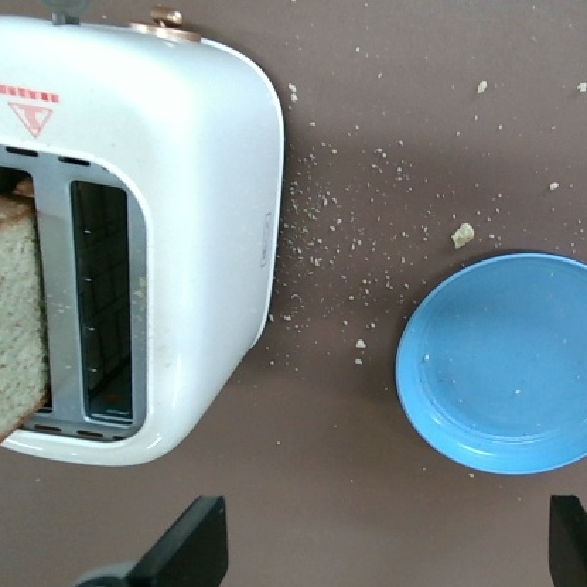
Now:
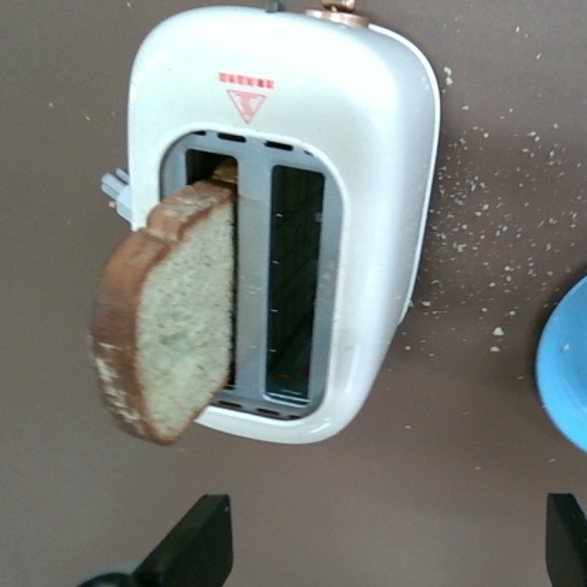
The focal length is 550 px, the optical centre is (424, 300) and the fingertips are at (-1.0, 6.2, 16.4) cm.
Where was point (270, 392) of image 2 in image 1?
[94, 413]
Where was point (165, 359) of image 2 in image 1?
out of view
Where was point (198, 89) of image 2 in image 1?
out of view
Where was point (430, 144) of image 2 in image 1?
[273, 160]
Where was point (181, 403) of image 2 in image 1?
out of view
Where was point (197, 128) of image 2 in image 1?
out of view
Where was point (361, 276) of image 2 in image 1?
[172, 292]
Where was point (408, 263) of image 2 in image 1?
[250, 278]
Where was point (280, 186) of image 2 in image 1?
[92, 202]
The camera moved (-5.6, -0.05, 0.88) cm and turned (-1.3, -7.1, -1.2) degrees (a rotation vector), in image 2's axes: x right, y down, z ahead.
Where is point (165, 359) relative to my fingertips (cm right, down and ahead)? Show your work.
In image 1: out of view, so can't triangulate
Depth by eye ≈ 23.0 cm
Right of the camera = (x - centre x) × depth / focal length = (165 - 424) × 23.0 / 550 = -10.8 cm
Down from the camera = (y - centre y) × depth / focal length = (359 - 300) × 23.0 / 550 = 2.5 cm
Offset = (right, down, depth) - fingertips = (-10.8, 2.5, 23.0) - (-1.0, 6.2, 16.4) = (-9.8, -3.7, 6.6) cm
Between the fingers? no
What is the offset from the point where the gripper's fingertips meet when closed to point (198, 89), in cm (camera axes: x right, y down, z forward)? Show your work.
In image 1: out of view, so can't triangulate
Depth by eye ≈ 23.2 cm
Right of the camera = (x - centre x) × depth / focal length = (198 - 424) × 23.2 / 550 = -9.5 cm
Down from the camera = (y - centre y) × depth / focal length = (89 - 300) × 23.2 / 550 = -8.9 cm
Offset = (right, down, depth) - fingertips = (-9.5, -8.9, 23.2) - (-1.0, 6.2, 16.4) = (-8.5, -15.1, 6.8) cm
Between the fingers? no
